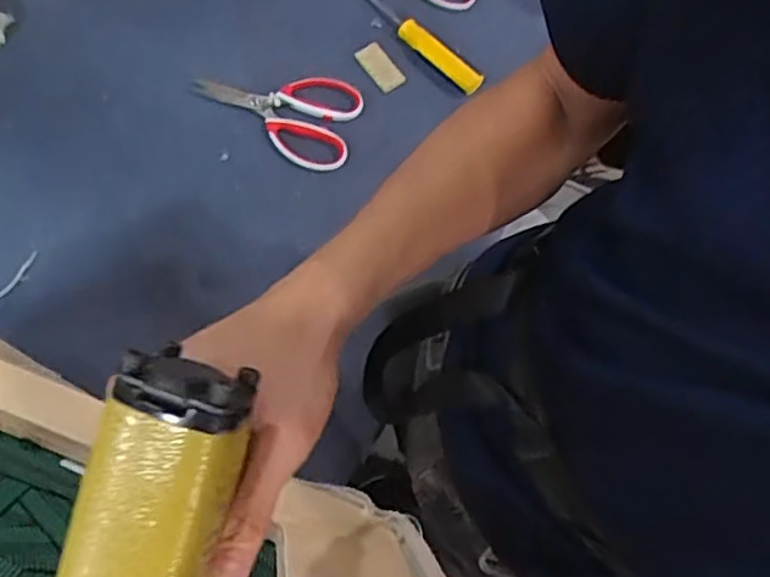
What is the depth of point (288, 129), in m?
0.748
